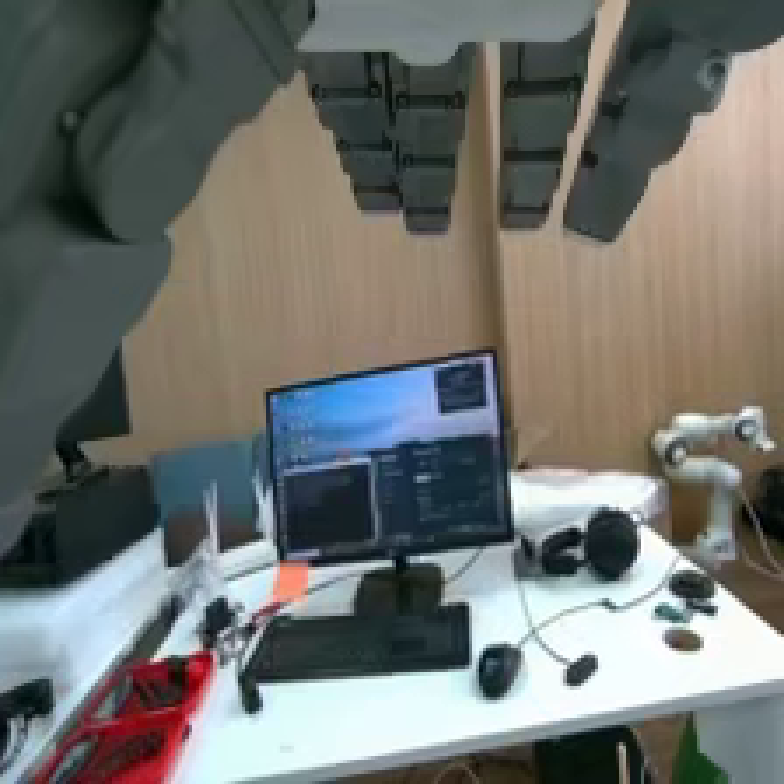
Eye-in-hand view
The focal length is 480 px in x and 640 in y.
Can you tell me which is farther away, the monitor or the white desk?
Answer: the monitor
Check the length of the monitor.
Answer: 21.3 in
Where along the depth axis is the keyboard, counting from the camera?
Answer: 37.1 in
